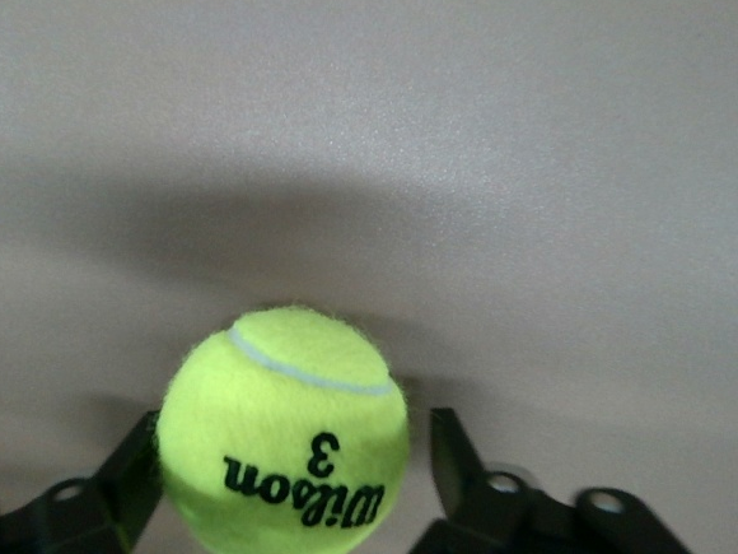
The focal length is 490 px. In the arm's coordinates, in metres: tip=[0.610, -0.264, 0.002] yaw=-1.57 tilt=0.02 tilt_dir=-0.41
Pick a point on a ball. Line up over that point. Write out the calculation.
Ball: at (285, 413)
Spot straight below the gripper: (301, 429)
Offset right in the image ≈ -0.001 m
Offset up in the image ≈ 0.028 m
Image right, in the arm's axes = (cos(yaw), sin(yaw)) = (cos(-1.57), sin(-1.57)) = (0.001, -1.000)
Image up, in the arm's axes = (-sin(yaw), cos(yaw)) = (1.000, 0.001)
Move = offset right × image right + offset up × image up = -0.001 × (0.001, -1.000) + 0.028 × (1.000, 0.001) = (0.028, 0.001) m
Goal = tip + move = (0.610, -0.264) + (0.028, 0.001) = (0.638, -0.263) m
Length of the move = √(0.028² + 0.001²) = 0.028 m
Lined up before the move (within 0.02 m)? 0.028 ≥ 0.02, so no
